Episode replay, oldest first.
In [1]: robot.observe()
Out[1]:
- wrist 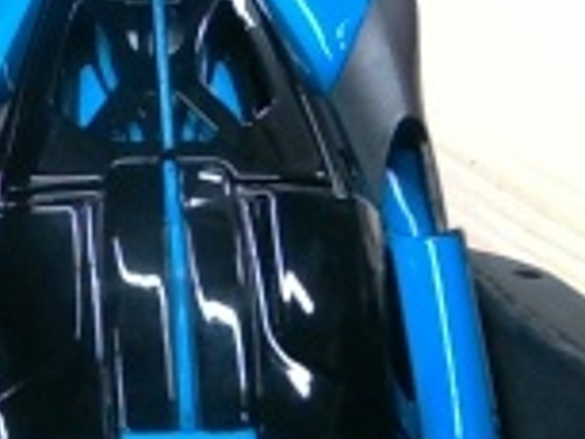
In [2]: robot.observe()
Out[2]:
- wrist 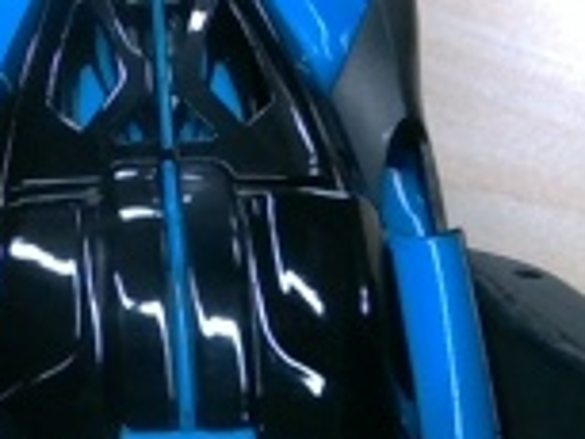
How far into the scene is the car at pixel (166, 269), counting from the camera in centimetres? 8
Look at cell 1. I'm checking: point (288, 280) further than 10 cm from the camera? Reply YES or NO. NO
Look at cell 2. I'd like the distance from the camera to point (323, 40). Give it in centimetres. 9
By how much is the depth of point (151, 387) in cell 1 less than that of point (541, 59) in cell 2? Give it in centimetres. 9
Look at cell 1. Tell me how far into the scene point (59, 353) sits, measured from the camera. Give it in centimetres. 8
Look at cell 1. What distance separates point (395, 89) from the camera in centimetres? 9
